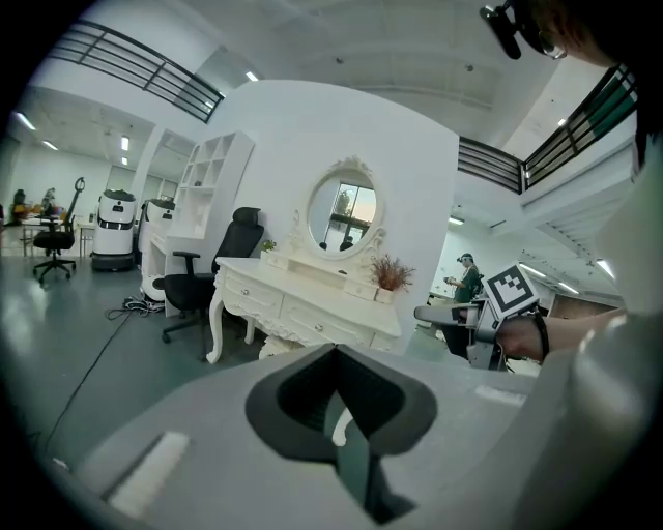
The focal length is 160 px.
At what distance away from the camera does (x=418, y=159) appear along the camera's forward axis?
0.818 metres

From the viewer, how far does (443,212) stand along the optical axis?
31.15 inches

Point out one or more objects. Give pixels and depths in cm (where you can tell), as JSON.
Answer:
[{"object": "drawer", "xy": [310, 323], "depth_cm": 59.4}, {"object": "oval mirror", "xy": [346, 216]}]

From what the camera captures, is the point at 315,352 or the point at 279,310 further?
the point at 279,310

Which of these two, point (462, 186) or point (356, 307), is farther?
point (462, 186)

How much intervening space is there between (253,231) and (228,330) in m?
0.909

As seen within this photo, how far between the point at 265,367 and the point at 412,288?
0.933 meters

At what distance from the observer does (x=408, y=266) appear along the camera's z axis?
856mm

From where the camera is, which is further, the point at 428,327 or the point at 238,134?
the point at 428,327

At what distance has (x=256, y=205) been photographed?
1287 mm

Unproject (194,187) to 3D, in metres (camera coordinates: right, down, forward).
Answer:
(-1.512, -0.859, 1.289)

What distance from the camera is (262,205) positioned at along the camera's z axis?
1.258 m

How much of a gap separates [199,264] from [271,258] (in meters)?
0.921

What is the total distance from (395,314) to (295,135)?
1607mm

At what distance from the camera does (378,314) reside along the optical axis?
0.635 metres

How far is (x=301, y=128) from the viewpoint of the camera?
1.130 meters

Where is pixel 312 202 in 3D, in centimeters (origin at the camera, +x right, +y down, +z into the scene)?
(-13.3, -44.2, 104.3)

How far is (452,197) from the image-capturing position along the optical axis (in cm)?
77.1
